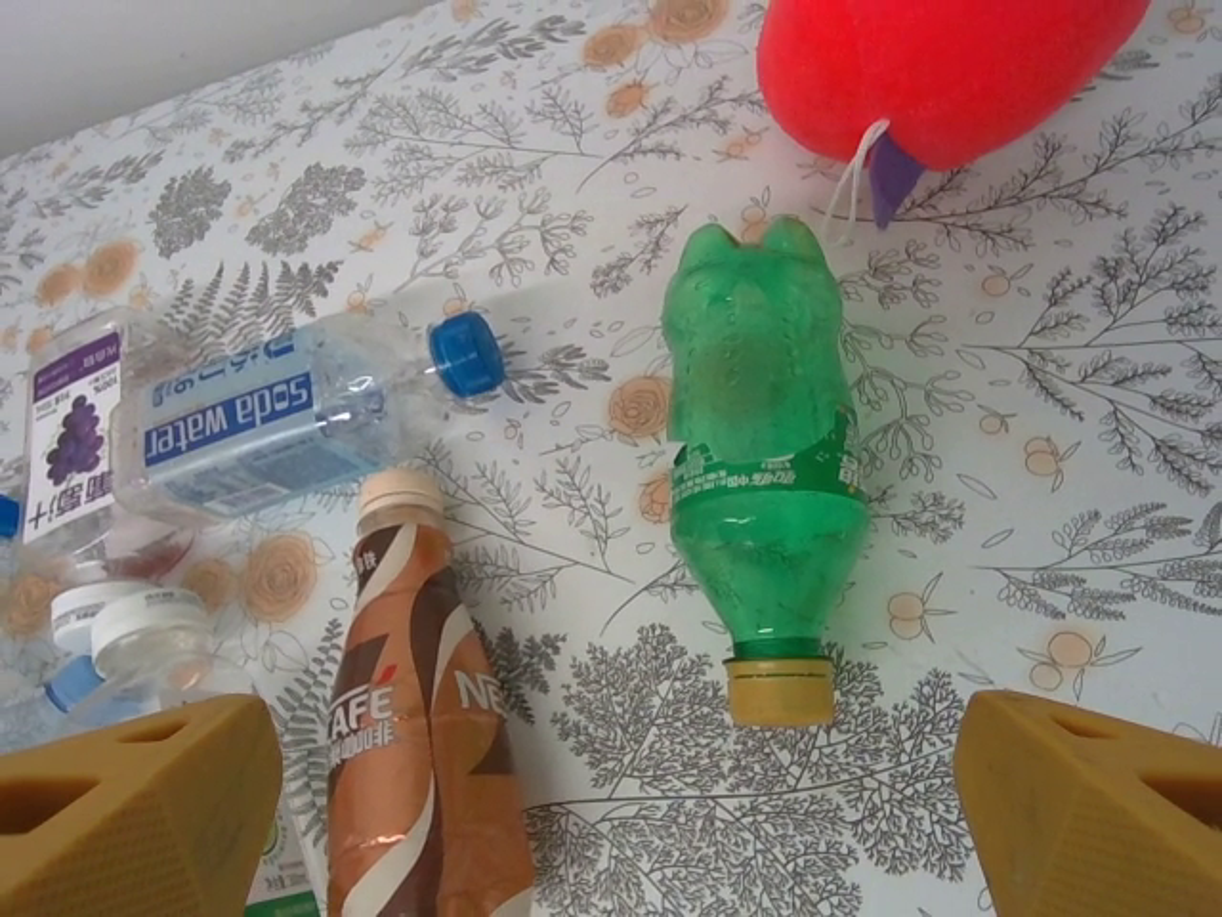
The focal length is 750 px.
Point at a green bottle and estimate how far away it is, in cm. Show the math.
Pixel: (770, 520)
Opposite edges: (757, 244), (779, 725)
Size in pixels = √((779 - 757)² + (725 - 244)²) = 482 px
True size ≈ 14.6 cm
Depth = focal length · true size / size in pixels = 750 · 14.6 / 482 = 22.7 cm
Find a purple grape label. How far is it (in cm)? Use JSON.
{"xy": [100, 354], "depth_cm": 35.1}
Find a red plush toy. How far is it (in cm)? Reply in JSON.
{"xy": [948, 77], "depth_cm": 22.9}
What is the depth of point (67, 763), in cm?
7.3
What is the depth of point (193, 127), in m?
0.46
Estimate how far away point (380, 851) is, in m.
0.21
